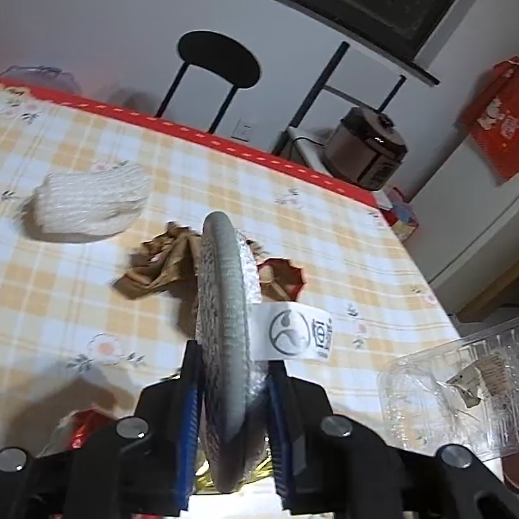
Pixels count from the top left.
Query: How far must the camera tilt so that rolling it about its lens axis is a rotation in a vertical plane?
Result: 40 deg
